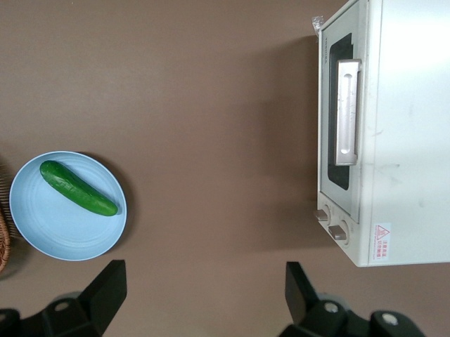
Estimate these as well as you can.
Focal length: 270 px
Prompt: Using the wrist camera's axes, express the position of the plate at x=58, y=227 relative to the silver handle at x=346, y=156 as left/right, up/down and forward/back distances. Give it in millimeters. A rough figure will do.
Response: Left: 505 millimeters / down: 139 millimeters / forward: 206 millimeters.

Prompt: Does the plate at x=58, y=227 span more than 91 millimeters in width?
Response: Yes.

